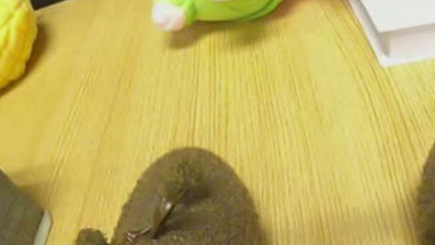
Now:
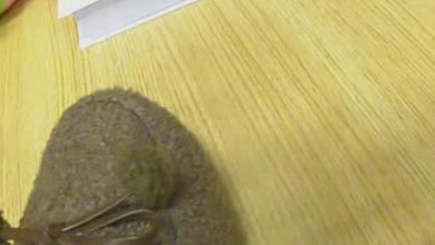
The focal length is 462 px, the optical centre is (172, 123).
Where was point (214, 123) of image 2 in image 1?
out of view
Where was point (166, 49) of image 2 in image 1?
out of view
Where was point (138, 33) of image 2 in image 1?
out of view
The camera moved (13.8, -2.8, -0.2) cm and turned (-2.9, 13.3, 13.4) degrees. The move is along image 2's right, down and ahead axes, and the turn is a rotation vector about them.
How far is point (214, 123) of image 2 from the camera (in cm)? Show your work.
Match in image 1: out of view, so can't triangulate
Depth: about 25.7 cm
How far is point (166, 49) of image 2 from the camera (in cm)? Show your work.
Match in image 1: out of view, so can't triangulate
Depth: about 31.7 cm
